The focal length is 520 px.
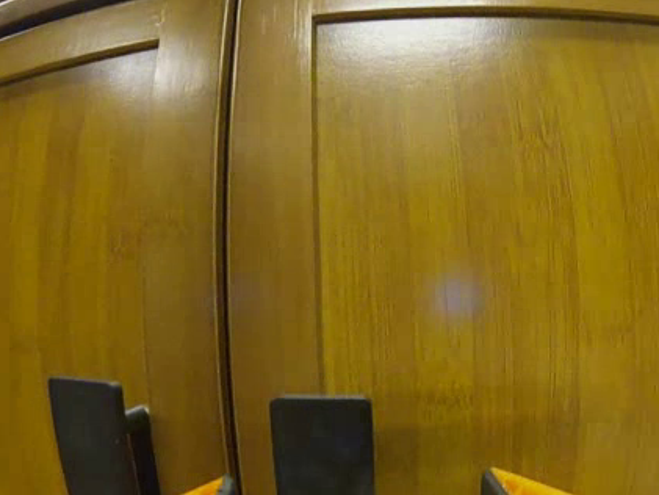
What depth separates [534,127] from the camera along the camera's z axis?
0.545 ft

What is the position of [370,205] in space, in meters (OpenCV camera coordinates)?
(0.014, -0.017, 0.175)

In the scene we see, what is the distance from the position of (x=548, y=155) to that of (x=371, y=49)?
0.269ft

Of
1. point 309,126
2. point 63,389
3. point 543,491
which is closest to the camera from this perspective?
point 543,491

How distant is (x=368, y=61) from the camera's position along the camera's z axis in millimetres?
181

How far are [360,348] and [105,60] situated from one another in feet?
0.61

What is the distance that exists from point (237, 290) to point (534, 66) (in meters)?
0.15

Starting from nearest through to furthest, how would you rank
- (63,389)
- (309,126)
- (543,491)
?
(543,491), (63,389), (309,126)

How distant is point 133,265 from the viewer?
191 mm

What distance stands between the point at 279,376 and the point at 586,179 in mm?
137

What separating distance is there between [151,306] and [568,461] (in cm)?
17.2

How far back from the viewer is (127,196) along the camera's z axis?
194 mm

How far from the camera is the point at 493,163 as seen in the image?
0.551 feet

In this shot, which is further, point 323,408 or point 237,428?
point 237,428

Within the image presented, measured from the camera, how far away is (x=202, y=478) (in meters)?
0.18

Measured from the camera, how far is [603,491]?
0.14 m

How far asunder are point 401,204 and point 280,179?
1.78 inches

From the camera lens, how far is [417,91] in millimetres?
176

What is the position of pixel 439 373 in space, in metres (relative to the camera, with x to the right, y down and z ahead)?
(0.038, 0.049, 0.164)

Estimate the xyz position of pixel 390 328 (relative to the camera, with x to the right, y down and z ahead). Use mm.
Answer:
(21, 32, 169)

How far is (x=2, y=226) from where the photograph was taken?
0.20m

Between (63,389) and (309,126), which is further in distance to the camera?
(309,126)
